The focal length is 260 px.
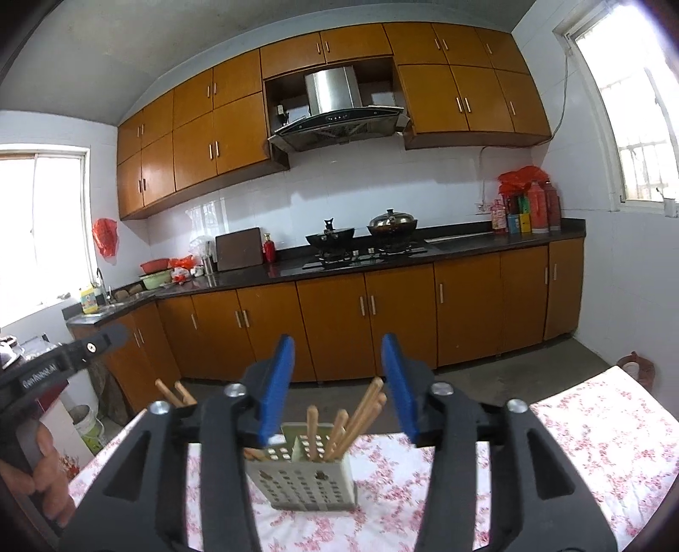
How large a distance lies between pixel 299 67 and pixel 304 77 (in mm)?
115

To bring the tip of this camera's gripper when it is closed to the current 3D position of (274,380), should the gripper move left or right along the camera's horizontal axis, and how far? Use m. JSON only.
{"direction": "left", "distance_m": 0.025}

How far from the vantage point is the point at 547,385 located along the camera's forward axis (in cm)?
102.9

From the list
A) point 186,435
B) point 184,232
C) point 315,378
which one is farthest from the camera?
point 184,232

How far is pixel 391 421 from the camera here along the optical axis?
3.840ft

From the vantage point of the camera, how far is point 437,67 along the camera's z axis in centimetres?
122.0

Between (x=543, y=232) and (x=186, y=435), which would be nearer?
(x=186, y=435)

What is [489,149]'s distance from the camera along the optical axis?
5.321 ft

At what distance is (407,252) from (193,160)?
1.603 m

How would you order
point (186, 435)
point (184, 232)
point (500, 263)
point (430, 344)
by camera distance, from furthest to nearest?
point (184, 232), point (430, 344), point (500, 263), point (186, 435)

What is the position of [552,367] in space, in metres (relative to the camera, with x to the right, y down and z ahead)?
(1.330, 0.564, 1.140)

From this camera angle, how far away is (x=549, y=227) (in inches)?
53.27

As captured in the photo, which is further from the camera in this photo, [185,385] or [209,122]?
[185,385]

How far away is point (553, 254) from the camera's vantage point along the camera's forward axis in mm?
1200

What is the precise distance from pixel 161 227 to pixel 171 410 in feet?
8.846

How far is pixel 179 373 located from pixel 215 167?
5.223 ft

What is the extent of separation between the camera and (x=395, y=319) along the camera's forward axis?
1413mm

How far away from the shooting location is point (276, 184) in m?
1.887

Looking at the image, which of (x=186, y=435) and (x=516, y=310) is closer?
(x=186, y=435)

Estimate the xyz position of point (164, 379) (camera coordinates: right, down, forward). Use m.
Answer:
(-1.299, 0.764, 1.527)

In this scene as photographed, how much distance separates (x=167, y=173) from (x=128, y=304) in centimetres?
101.5

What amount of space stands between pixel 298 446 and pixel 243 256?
73.08 inches

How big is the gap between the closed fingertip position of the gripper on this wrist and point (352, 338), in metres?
1.377

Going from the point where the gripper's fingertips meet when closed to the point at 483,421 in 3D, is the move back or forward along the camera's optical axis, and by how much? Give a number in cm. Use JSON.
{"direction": "back", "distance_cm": 6.4}

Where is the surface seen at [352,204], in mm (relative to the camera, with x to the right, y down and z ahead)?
(102, -534, 1852)

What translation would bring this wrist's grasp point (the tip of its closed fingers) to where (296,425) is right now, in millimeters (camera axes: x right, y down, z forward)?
(-54, 150, 158)

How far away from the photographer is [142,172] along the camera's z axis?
160.2cm
